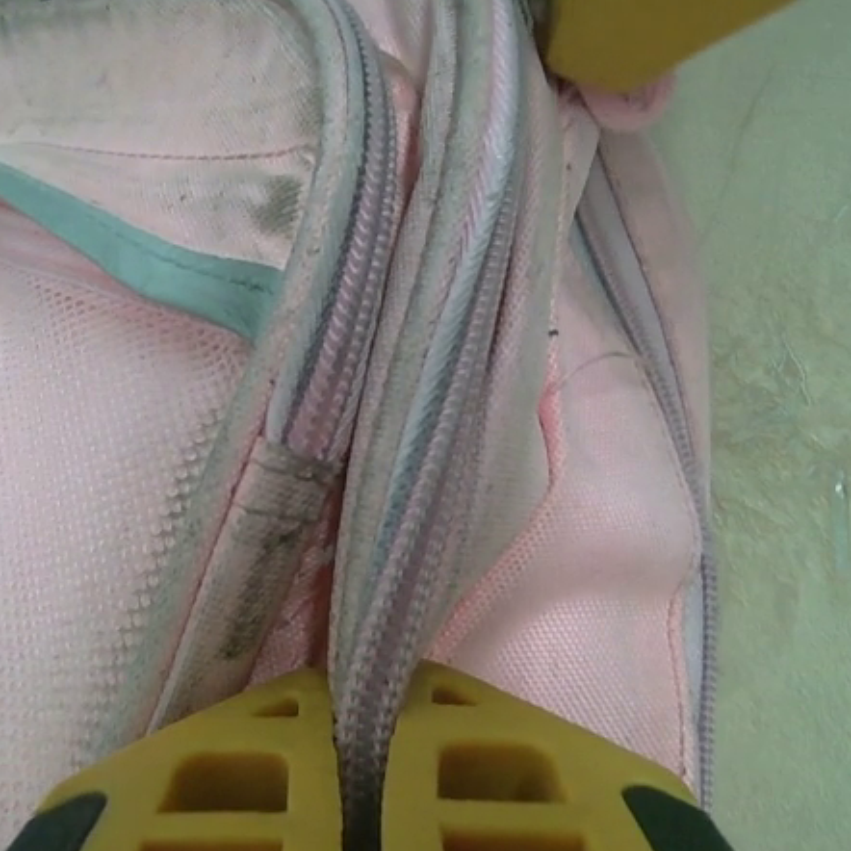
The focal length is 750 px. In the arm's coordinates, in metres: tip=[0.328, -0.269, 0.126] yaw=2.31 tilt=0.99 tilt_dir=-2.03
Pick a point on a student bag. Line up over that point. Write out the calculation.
Student bag: at (31, 449)
Going straight down, the gripper lands at: (569, 736)
Offset right in the image ~ -0.057 m
Offset up in the image ~ 0.041 m
Image right, in the arm's axes = (cos(yaw), sin(yaw)) = (cos(2.31), sin(2.31)) = (-0.674, 0.739)
Image up, in the arm's axes = (-sin(yaw), cos(yaw)) = (-0.739, -0.674)
Move = offset right * image right + offset up * image up = -0.057 * (-0.674, 0.739) + 0.041 * (-0.739, -0.674) = (0.008, -0.070) m
New position = tip + move = (0.328, -0.269) + (0.008, -0.070) = (0.336, -0.339) m
Length of the move = sqrt(0.008**2 + (-0.070)**2) = 0.070 m
Lined up before the move (within 0.02 m)? 0.070 >= 0.02, so no
